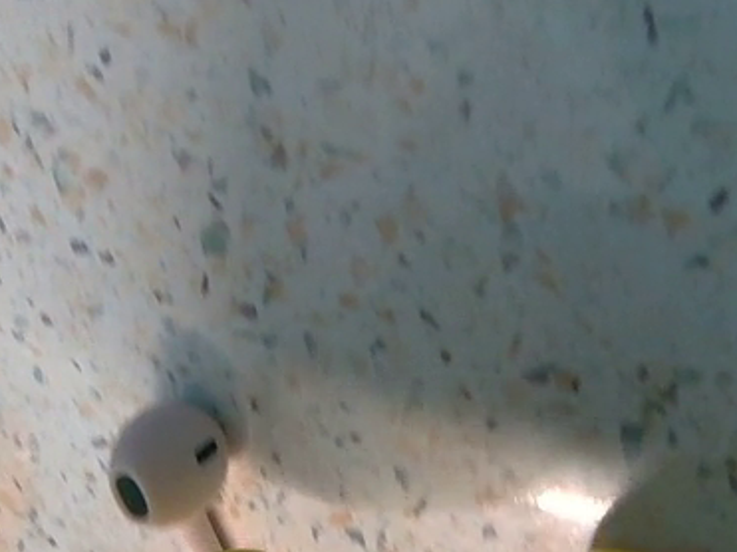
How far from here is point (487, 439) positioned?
9.0 centimetres

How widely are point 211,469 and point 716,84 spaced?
0.075 meters

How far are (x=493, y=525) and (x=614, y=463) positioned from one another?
0.059 feet

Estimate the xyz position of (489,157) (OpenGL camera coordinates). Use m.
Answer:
(0.013, 0.012, -0.080)

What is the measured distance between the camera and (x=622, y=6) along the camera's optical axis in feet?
0.232

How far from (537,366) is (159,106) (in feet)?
0.177

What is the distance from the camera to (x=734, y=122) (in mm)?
70

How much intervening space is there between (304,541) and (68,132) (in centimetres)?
6.3

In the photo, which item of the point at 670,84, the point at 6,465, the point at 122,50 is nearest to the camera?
the point at 670,84

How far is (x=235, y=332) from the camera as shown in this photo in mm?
101

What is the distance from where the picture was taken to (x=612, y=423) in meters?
0.083

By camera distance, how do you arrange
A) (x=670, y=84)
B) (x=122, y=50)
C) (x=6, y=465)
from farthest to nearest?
(x=6, y=465) > (x=122, y=50) > (x=670, y=84)

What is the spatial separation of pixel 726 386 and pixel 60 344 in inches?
3.53

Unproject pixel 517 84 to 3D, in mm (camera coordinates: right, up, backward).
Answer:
(15, 19, -77)

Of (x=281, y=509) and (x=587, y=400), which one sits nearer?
(x=587, y=400)

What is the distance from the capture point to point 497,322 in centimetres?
8.5

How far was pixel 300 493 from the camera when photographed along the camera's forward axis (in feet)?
0.343

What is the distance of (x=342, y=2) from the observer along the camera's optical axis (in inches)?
3.22

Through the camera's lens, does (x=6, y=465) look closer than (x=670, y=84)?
No

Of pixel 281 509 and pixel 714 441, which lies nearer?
pixel 714 441

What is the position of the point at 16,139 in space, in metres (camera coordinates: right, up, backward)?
(-0.047, 0.018, -0.106)

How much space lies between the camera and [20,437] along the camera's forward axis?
125 millimetres

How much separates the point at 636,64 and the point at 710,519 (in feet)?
0.160
